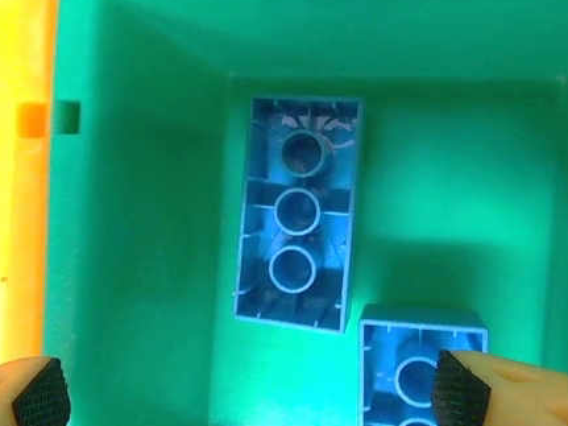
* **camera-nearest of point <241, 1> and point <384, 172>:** point <241, 1>
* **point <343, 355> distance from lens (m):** 0.165
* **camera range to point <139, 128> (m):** 0.113
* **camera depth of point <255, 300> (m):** 0.151
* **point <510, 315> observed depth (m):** 0.153
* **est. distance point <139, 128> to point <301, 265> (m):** 0.060
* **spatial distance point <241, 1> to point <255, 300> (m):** 0.084
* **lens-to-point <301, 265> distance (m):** 0.147
